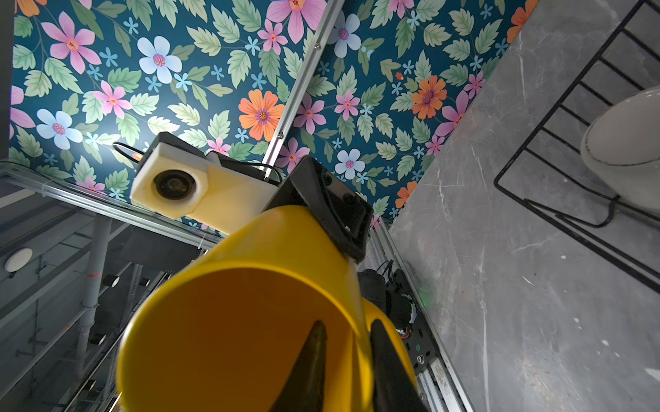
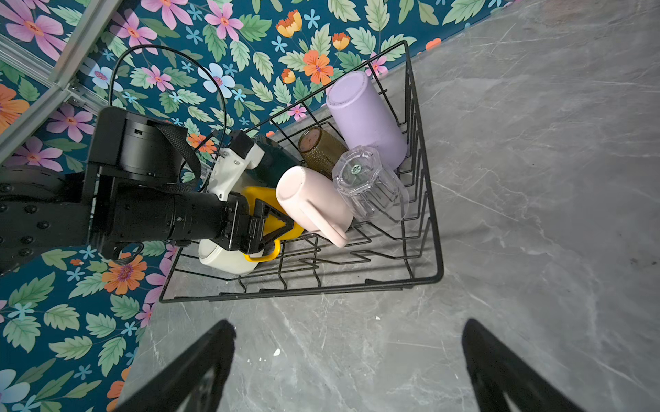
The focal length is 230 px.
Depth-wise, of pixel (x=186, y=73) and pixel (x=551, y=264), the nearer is pixel (x=551, y=264).
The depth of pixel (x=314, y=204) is 11.8 inches.
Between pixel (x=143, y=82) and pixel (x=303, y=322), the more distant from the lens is pixel (x=143, y=82).
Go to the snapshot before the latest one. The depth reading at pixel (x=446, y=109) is 25.6 inches.
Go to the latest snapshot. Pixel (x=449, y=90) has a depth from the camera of 16.0 inches.
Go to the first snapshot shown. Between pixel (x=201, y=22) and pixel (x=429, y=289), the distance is 28.7 inches.
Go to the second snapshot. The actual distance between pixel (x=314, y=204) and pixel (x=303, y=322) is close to 7.2 inches.
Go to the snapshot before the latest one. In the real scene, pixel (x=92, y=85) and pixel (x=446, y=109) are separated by 34.4 inches, point to point.
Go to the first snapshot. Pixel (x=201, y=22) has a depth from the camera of 20.1 inches.
